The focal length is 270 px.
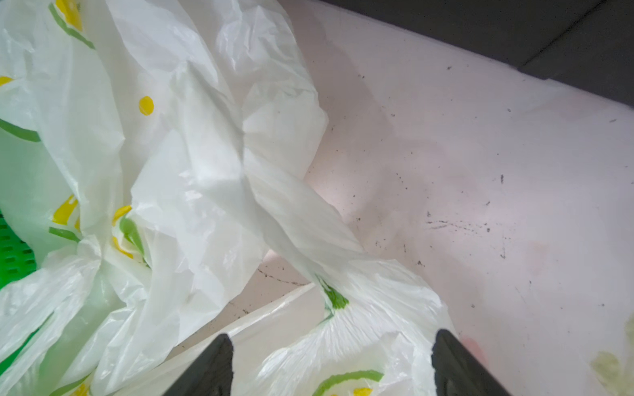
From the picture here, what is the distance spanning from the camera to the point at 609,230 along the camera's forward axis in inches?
6.09

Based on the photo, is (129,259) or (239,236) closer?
(239,236)

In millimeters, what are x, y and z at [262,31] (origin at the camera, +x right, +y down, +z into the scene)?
(-30, -85, 149)

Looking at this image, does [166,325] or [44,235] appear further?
[44,235]

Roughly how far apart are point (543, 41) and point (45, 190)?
29.9 centimetres

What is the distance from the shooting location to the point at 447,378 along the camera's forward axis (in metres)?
0.084

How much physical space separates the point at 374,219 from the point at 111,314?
0.162 meters

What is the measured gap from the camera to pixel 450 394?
0.271ft

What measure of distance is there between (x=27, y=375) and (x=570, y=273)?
1.036 feet

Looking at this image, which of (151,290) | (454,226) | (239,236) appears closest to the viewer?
(239,236)

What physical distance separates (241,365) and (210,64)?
163 millimetres

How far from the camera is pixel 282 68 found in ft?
0.480

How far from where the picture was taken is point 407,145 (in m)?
0.175

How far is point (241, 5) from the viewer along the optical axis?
147mm

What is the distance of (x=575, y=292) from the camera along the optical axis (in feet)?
0.521

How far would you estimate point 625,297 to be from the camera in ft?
0.505

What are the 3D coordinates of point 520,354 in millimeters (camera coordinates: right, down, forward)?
(128, 91, 165)

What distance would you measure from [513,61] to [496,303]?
0.452ft

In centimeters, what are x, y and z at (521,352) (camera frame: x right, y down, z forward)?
(12.8, 9.0, 16.5)

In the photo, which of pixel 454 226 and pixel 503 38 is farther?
pixel 454 226

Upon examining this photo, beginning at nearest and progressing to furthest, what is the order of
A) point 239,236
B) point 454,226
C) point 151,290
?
point 239,236, point 151,290, point 454,226

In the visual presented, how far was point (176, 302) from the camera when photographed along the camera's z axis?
0.489 feet

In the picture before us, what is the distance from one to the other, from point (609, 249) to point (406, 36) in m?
0.174
